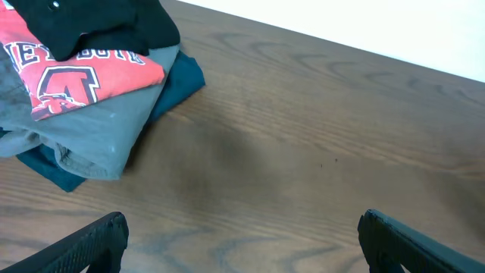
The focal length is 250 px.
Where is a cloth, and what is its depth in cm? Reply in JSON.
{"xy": [74, 26], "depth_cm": 29.3}
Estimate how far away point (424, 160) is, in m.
0.54
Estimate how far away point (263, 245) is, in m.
0.39
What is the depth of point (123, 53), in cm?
34.2
